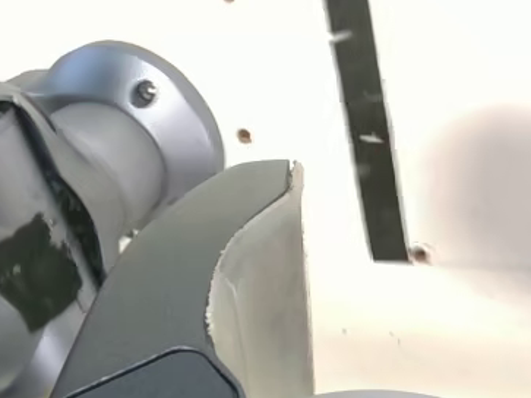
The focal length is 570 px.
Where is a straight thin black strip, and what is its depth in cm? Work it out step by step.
Position in the image: (360, 104)
Edge pixels: (344, 108), (383, 101)
Apparent span = sqrt((383 - 344)**2 + (108 - 101)**2) = 40 px
True span ~ 1.7 cm
Depth = focal length * true span / apparent span = 570 * 1.7 / 40 = 24.2 cm
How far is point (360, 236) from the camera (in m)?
0.290
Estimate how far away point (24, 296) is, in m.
0.212
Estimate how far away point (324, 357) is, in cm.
35.0
